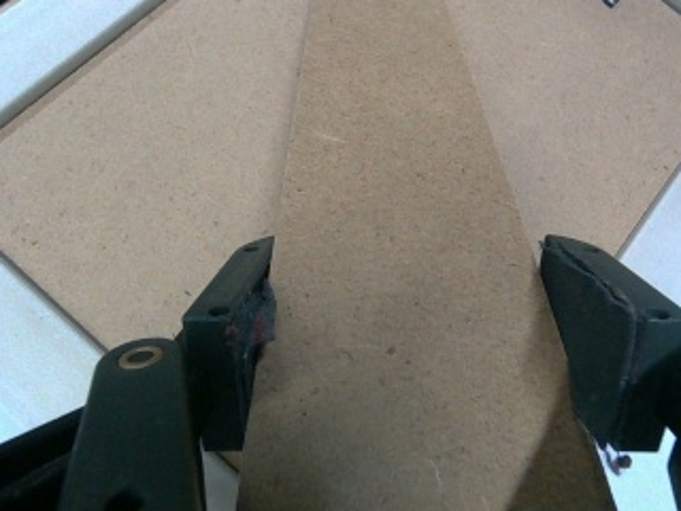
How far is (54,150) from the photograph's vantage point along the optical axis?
16.7 cm

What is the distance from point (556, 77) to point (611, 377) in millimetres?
146

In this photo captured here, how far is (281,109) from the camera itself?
16.1 cm

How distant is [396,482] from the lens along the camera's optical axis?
6.8cm

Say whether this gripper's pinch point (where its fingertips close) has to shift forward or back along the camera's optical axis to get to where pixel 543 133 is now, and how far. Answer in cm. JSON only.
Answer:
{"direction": "forward", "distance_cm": 5.4}

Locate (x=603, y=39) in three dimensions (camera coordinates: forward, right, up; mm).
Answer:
(181, 108, 89)

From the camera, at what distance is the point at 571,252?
83mm

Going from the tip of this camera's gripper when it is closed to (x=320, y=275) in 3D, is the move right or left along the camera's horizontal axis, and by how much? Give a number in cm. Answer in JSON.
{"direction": "left", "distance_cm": 2.1}

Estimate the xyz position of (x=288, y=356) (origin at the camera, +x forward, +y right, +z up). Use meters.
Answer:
(0.080, -0.009, -0.017)

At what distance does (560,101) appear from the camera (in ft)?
0.562

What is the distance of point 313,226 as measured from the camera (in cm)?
9.3

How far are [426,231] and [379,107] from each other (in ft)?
0.107

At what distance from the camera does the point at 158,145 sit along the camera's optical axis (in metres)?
0.165

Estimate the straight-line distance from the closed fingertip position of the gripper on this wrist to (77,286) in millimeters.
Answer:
99

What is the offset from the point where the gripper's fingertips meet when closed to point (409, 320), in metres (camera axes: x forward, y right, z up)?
(-0.031, -0.005, -0.004)

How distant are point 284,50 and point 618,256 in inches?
5.47

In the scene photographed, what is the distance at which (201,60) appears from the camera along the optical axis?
176 millimetres

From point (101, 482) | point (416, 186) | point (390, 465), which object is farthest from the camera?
point (416, 186)

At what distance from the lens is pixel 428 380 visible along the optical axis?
76 mm

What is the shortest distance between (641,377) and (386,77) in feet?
0.270

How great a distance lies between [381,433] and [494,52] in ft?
0.542

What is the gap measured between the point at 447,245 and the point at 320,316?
0.028m

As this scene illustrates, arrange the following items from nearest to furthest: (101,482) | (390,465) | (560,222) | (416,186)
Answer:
(101,482) < (390,465) < (416,186) < (560,222)

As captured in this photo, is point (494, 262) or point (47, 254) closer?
point (494, 262)

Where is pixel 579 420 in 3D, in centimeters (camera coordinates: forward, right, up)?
(7.3, 3.9, -2.7)

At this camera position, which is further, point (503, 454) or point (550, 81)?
point (550, 81)
